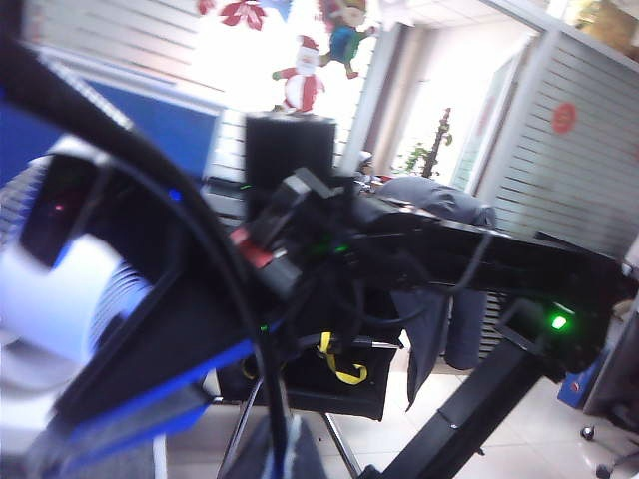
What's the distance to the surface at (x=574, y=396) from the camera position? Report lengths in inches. 96.2
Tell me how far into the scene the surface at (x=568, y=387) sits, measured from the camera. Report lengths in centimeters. 248.4
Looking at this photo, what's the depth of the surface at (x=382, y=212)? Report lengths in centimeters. 29.7
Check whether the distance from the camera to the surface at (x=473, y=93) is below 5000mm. yes
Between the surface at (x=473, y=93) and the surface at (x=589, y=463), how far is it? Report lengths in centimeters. 191.3
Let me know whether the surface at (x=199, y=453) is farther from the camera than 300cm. no
